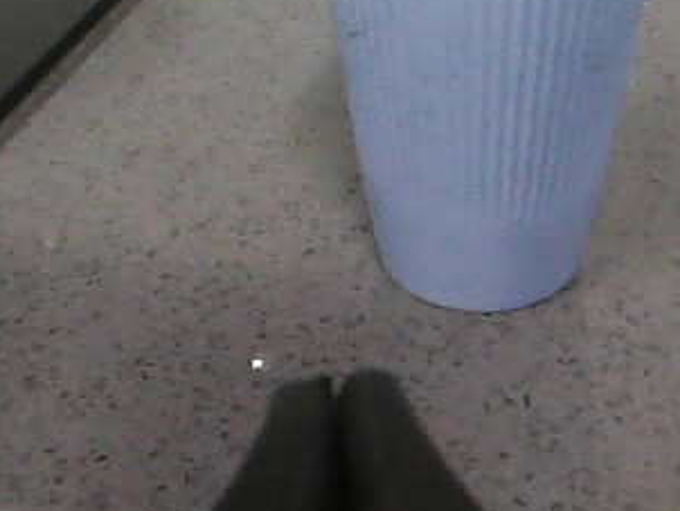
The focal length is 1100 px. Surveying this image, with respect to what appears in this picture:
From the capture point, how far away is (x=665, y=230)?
310 mm

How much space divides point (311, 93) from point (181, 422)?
158 mm

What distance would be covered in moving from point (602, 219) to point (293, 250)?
8.9 centimetres

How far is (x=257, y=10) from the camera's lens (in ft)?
1.45

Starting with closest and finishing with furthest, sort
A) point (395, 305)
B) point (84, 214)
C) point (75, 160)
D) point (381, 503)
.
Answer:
point (381, 503) < point (395, 305) < point (84, 214) < point (75, 160)

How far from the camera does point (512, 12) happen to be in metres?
0.22

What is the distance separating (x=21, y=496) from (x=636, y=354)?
0.15 meters

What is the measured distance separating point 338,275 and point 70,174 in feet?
0.34

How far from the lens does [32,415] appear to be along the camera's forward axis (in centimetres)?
26.7

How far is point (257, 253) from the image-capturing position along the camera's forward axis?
1.025ft

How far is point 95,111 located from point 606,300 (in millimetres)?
192

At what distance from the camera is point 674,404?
258 mm

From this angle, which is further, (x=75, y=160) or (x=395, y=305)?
(x=75, y=160)

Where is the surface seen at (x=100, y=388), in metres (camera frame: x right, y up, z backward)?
(-0.058, -0.032, -0.273)

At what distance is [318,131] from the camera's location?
0.36 metres

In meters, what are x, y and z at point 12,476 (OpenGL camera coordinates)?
(-0.073, -0.049, -0.252)

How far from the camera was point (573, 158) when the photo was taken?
0.833ft

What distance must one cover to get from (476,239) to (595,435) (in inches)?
2.06

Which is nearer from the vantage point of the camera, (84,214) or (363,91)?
(363,91)

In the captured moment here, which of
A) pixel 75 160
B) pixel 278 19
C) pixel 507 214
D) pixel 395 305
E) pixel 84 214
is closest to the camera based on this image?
pixel 507 214

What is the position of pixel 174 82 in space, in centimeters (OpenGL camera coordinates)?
(-6.0, 6.3, -39.8)

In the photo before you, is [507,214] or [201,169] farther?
[201,169]

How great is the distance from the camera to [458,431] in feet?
0.83
